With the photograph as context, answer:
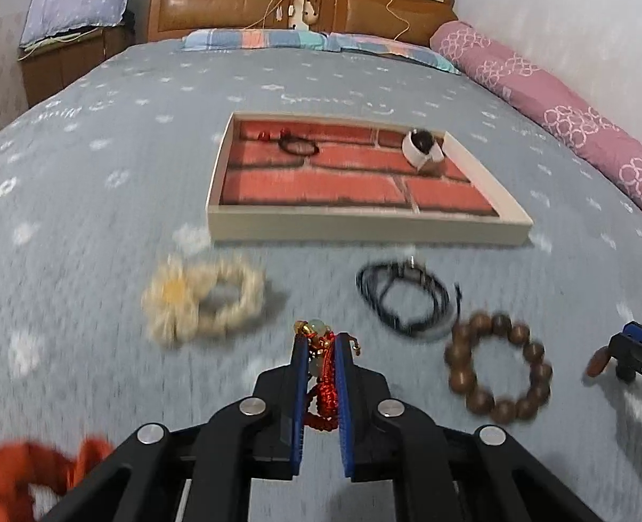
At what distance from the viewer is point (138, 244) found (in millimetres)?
255

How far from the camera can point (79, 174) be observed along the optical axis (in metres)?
0.328

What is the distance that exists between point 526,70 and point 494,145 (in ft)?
2.946

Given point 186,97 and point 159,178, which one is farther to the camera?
point 186,97

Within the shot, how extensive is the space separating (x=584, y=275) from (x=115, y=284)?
1.589 ft

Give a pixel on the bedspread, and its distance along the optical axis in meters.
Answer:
(55, 223), 0.258 meters

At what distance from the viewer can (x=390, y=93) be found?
0.764 metres

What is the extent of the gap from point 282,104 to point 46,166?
42.7cm

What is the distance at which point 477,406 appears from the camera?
177 mm

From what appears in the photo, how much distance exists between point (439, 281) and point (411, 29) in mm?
1836

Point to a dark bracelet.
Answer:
(300, 144)

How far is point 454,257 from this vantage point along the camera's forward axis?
29.5 centimetres

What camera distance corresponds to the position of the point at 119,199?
298mm

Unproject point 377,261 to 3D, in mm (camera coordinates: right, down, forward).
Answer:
(48, 0, 277)

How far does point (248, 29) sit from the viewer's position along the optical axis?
1279 mm

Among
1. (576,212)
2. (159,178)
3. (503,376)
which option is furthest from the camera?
(576,212)

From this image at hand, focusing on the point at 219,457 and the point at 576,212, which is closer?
the point at 219,457

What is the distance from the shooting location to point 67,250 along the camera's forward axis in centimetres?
23.5

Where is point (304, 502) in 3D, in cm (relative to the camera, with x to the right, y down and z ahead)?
(-0.9, 12.5, 13.8)

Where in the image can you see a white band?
[422,149]

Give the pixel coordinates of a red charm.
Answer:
(324, 388)
